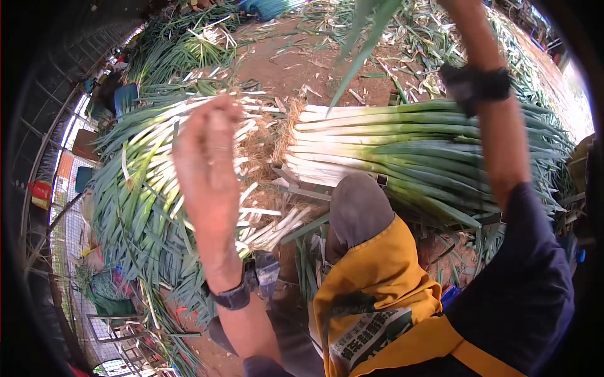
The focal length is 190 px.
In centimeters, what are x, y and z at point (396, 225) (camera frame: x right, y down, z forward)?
(19.0, 7.4, 36.6)

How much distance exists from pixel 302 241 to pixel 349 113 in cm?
56.9

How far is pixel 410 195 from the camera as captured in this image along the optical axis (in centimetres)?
44.5

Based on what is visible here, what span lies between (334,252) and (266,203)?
378mm

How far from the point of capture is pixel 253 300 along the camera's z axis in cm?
23.5

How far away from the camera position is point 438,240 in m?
0.699

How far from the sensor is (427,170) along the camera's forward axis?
0.381m

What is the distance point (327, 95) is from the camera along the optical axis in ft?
3.348

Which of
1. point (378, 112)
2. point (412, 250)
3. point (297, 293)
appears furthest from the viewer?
point (297, 293)

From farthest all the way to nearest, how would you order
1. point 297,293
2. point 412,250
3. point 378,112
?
point 297,293 > point 378,112 > point 412,250

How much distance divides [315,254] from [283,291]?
0.248 metres

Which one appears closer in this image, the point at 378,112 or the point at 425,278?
the point at 425,278

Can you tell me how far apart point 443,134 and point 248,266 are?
0.490m

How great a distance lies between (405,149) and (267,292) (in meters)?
0.407

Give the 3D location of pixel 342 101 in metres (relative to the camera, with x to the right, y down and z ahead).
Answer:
(0.208, -0.492, 0.986)

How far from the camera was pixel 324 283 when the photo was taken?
1.658 ft

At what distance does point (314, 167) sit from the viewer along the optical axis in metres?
0.581

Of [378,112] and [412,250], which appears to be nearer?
[412,250]

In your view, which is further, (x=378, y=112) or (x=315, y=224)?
(x=315, y=224)

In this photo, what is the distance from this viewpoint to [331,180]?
60.5 centimetres

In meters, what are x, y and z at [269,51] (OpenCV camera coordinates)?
(-0.286, -1.109, 1.248)

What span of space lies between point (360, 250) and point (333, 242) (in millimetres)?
355

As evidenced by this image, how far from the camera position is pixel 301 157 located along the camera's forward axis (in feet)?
1.893
